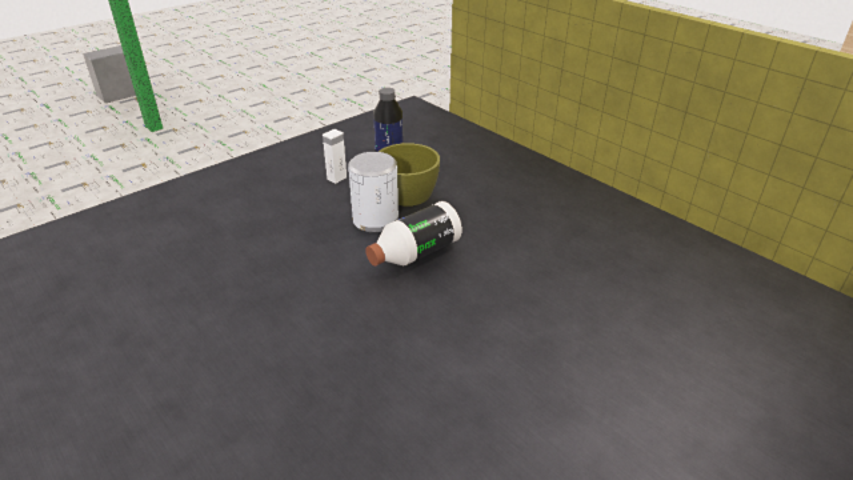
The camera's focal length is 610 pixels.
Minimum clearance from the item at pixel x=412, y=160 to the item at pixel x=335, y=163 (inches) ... 2.7
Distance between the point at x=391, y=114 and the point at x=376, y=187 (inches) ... 9.5
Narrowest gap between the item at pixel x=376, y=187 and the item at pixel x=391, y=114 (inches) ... 6.4
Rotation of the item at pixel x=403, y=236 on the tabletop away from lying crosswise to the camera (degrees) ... 38
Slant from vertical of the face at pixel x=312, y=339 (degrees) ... 90
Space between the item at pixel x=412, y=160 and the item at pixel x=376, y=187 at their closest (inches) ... 0.3
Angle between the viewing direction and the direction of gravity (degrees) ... 54
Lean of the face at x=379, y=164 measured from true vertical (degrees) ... 89
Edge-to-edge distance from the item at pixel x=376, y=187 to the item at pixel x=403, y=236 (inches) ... 1.6
